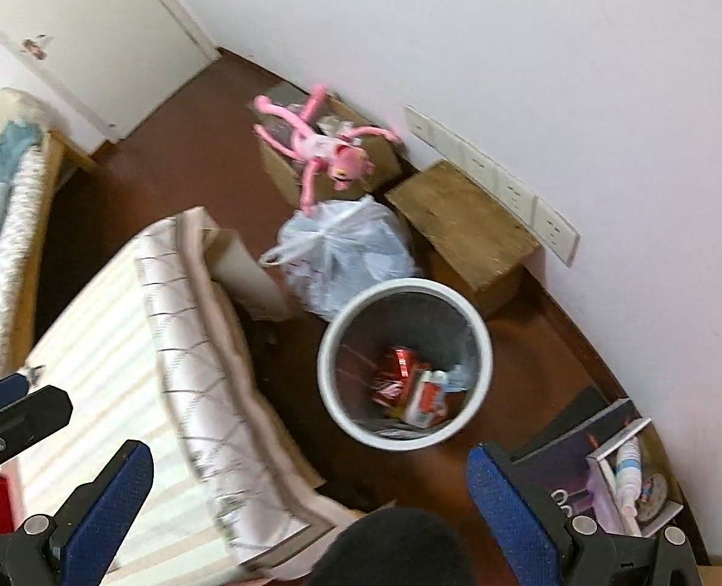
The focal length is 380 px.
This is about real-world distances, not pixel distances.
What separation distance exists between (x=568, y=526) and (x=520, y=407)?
691 mm

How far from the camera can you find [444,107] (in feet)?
1.930

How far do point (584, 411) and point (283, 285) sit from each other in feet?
2.505

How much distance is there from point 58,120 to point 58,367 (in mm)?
2077

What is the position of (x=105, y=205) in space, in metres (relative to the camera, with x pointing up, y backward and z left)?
(0.504, -1.607, 1.304)

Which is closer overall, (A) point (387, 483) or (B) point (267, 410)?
(B) point (267, 410)

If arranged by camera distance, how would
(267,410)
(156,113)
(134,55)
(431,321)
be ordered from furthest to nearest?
(156,113)
(134,55)
(431,321)
(267,410)

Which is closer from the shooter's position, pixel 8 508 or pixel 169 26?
pixel 8 508

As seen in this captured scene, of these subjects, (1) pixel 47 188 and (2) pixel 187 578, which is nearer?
(2) pixel 187 578

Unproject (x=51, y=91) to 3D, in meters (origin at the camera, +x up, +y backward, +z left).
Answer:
(1.296, -1.428, 1.738)

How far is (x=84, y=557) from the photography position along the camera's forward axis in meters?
0.050

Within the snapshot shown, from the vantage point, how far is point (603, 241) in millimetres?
439

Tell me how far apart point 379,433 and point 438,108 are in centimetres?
54.9

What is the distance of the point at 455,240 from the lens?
646mm

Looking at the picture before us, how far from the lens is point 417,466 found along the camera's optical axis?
68.3cm

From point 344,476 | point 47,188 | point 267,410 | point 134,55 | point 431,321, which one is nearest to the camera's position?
point 267,410

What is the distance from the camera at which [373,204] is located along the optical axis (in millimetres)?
801

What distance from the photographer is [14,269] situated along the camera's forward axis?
0.822m

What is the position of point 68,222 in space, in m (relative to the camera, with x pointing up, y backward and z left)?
(0.478, -1.711, 1.693)

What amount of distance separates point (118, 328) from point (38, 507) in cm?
37.5

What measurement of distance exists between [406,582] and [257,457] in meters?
0.238

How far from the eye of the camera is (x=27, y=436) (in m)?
0.092

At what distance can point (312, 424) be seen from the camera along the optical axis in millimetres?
782
